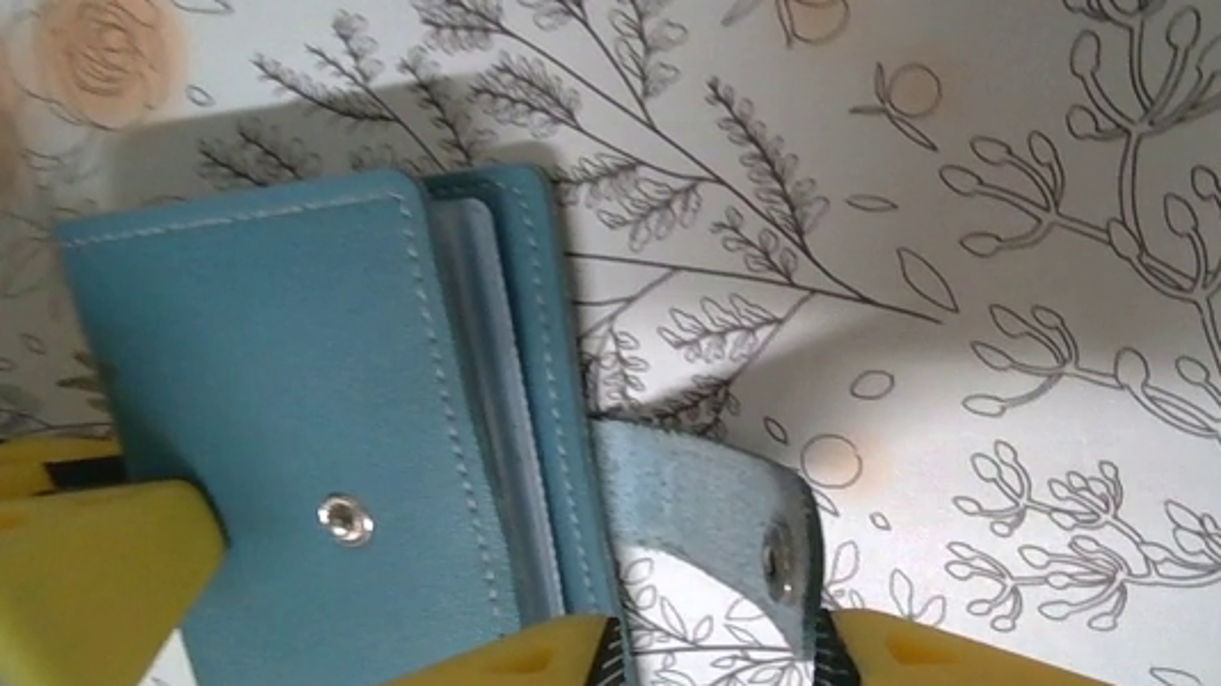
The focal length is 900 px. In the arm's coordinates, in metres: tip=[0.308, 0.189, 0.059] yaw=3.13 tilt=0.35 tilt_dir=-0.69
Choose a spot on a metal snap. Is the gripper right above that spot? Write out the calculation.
Metal snap: pixel (344, 517)
Spot straight below the gripper: (783, 514)
Offset right in the picture ≈ -0.069 m
Offset up in the picture ≈ -0.005 m
Picture right, in the arm's axes = (cos(yaw), sin(yaw)) = (cos(3.13), sin(3.13)) = (-1.000, 0.012)
Picture up, in the arm's axes = (-sin(yaw), cos(yaw)) = (-0.012, -1.000)
Move = offset right × picture right + offset up × picture up = -0.069 × (-1.000, 0.012) + (-0.005) × (-0.012, -1.000) = (0.069, 0.004) m
New position = tip + move = (0.308, 0.189) + (0.069, 0.004) = (0.377, 0.193) m
Distance to move = √(0.069² + 0.004²) = 0.069 m
Lined up (within 0.02 m)? 0.069 ≥ 0.02, so no
